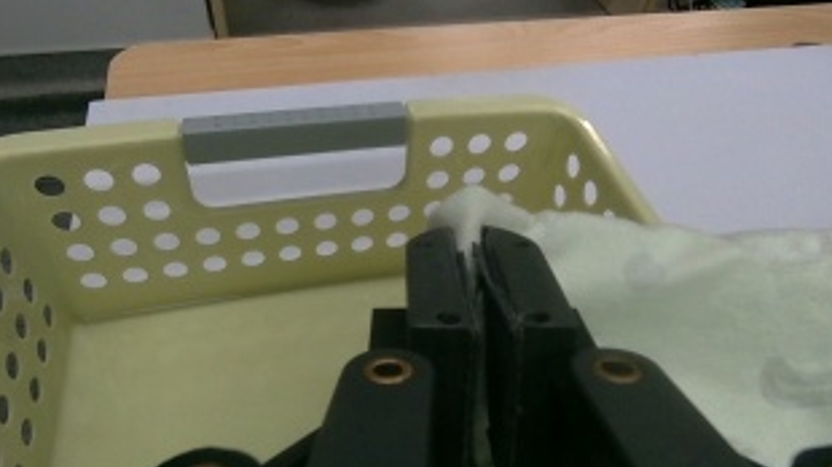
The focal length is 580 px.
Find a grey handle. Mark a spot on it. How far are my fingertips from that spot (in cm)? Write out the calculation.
Where the fingertips would meet: pixel (458, 283), depth: about 11.4 cm
Grey handle: pixel (296, 132), depth: about 20.2 cm
Forward = object depth - fingertip depth = 20.2 - 11.4 = 8.8 cm
Right of the fingertips: about -4.8 cm
Down from the fingertips: about -4.6 cm
Total distance = sqrt(forward^2 + right^2 + down^2) = sqrt(8.8^2 + (-4.8)^2 + (-4.6)^2) = 11.0 cm
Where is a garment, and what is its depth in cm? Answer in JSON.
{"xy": [699, 312], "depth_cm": 9.5}
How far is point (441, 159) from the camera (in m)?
0.225
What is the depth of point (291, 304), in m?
0.248
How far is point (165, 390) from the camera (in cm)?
21.7
